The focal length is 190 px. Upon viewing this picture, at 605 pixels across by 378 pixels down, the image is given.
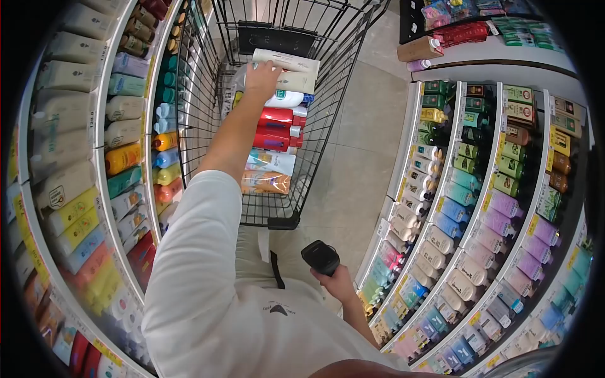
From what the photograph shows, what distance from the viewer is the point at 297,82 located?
20.63 inches

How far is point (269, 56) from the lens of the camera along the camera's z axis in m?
0.464

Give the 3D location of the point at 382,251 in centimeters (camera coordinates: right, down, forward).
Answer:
(62.2, 45.6, 140.1)

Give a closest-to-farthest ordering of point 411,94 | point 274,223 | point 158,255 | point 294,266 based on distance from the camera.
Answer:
1. point 158,255
2. point 274,223
3. point 294,266
4. point 411,94

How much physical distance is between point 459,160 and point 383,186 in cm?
65.9

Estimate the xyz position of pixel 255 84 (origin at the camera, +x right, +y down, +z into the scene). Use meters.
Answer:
(-0.118, -0.268, 0.408)

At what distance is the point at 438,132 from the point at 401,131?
1.032 ft

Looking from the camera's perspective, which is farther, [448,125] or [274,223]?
[448,125]

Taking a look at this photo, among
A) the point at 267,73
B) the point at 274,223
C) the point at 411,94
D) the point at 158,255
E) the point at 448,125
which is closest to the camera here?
the point at 158,255

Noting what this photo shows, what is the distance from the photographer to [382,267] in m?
1.382

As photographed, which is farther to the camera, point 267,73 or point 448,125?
point 448,125

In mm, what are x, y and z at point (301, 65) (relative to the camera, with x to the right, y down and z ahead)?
(-7, -396, 502)

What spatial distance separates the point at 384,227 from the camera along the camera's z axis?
54.12 inches

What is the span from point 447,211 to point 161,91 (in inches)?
62.97

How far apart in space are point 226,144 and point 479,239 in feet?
3.641

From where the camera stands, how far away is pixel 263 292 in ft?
0.874

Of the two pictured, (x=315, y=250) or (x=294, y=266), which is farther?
(x=294, y=266)

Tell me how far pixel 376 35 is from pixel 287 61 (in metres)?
1.035

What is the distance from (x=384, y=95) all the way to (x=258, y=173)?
107.6 cm

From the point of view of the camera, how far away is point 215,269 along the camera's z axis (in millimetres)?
163

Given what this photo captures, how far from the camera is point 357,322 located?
1.306 ft

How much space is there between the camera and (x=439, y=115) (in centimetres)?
91.5

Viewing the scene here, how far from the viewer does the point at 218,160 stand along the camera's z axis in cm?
25.3
